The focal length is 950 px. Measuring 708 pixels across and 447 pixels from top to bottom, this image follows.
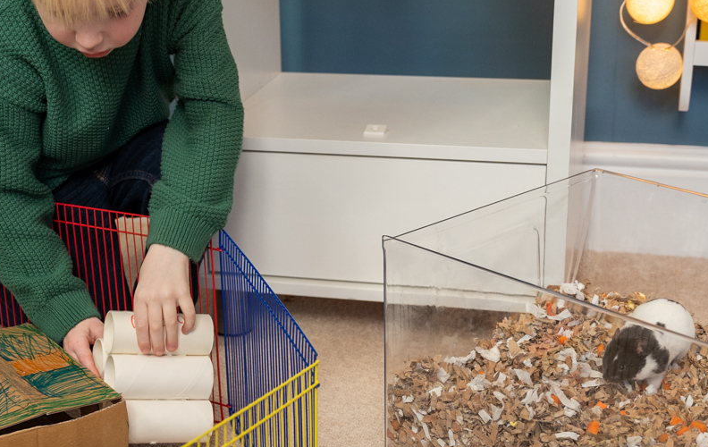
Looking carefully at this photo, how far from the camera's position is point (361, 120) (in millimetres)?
1402

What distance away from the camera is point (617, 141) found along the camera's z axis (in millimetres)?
1728

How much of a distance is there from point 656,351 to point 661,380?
4 centimetres

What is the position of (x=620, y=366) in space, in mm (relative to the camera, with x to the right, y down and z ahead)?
(248, 134, 896)

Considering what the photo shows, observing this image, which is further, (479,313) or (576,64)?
(576,64)

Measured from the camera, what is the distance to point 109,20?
94cm

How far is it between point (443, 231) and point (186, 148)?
13.4 inches

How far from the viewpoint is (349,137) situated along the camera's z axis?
1.31 m

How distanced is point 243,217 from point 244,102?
0.75ft

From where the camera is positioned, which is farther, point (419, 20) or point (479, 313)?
point (419, 20)

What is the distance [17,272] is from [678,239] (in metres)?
0.80

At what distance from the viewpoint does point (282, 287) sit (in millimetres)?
1379

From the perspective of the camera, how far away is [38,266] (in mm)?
1095

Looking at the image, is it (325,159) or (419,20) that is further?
(419,20)

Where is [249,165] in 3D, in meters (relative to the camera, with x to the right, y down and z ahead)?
(-0.14, -0.08, 1.32)

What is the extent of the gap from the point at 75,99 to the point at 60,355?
0.30 m

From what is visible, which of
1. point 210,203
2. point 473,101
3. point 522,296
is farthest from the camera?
point 473,101

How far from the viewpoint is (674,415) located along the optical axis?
0.87 m

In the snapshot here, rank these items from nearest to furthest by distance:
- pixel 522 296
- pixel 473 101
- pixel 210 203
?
1. pixel 522 296
2. pixel 210 203
3. pixel 473 101

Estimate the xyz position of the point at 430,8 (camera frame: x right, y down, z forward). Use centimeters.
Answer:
(13, -37, 167)

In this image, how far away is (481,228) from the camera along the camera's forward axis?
1.11 metres

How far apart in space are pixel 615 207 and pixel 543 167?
103 mm

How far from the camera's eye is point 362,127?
1362 millimetres
